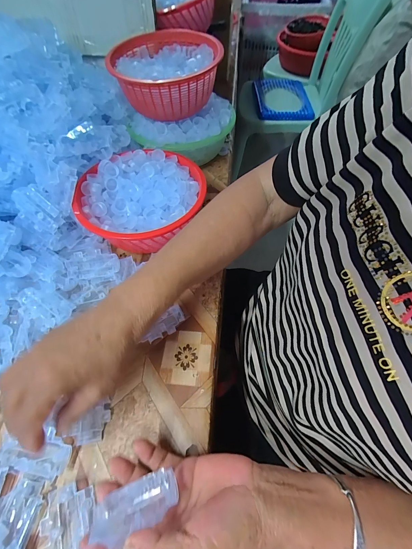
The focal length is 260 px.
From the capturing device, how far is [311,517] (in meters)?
0.197

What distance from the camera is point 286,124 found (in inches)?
46.18

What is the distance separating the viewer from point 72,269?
347mm

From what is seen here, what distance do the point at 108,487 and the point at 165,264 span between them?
0.664ft

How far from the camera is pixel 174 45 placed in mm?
455

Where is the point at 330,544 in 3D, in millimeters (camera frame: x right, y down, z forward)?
(87, 188, 190)

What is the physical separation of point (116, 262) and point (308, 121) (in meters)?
1.227

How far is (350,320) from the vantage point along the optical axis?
0.626 feet

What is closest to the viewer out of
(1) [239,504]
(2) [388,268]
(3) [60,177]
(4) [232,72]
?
(2) [388,268]

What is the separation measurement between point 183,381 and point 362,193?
25.6cm

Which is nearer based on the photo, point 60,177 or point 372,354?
point 372,354

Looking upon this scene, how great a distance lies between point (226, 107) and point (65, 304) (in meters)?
0.446

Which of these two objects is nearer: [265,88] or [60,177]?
[60,177]

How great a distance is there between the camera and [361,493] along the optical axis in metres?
0.215

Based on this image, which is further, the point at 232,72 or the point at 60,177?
the point at 232,72

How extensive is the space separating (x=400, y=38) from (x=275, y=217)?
0.932 m

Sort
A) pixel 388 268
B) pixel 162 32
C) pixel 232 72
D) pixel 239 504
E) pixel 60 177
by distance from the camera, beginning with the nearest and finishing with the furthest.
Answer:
pixel 388 268
pixel 239 504
pixel 60 177
pixel 162 32
pixel 232 72

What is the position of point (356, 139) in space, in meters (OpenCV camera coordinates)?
(0.119, -0.107, 0.202)

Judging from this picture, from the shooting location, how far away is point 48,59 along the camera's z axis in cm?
38.1

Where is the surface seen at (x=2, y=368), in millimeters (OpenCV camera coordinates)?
(-235, 107, 302)

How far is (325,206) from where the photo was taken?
0.758ft

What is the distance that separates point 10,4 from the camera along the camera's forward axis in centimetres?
50.0

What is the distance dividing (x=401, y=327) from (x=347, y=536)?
15.7 centimetres
